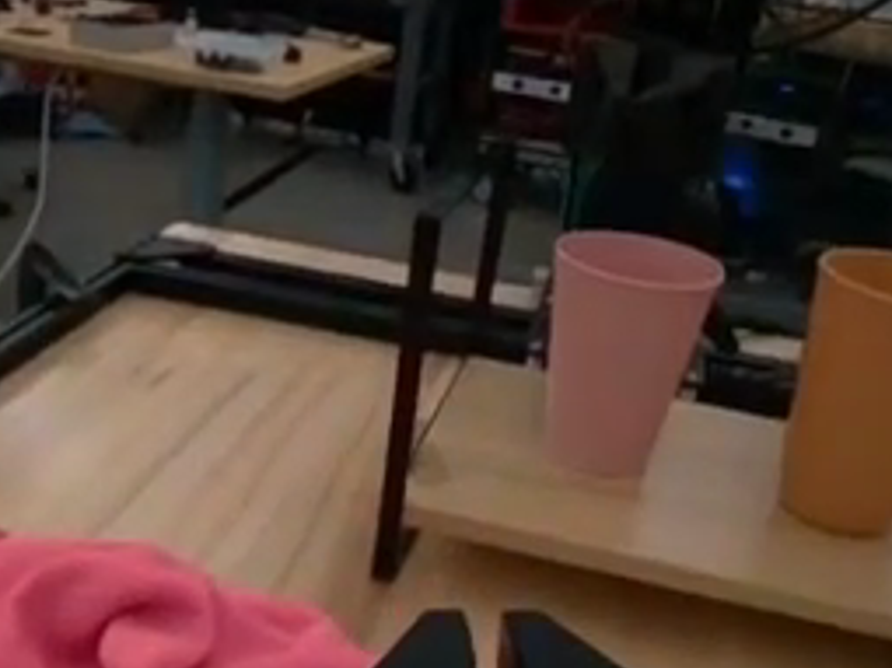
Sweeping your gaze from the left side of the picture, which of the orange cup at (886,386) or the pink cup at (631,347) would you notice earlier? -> the pink cup
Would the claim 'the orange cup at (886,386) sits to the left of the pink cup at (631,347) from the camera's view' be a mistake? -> yes
